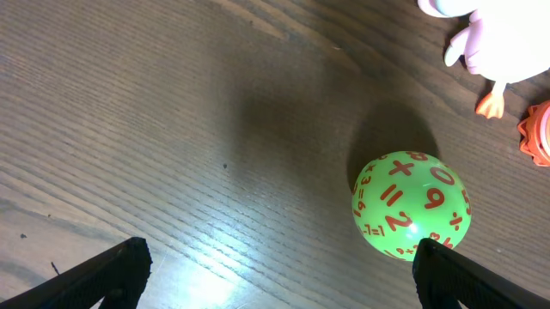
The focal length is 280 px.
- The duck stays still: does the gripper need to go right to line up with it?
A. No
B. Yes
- B.
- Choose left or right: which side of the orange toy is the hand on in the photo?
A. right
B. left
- B.
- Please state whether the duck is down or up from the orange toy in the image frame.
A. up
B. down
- A.
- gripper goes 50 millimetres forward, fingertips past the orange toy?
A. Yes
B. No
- B.
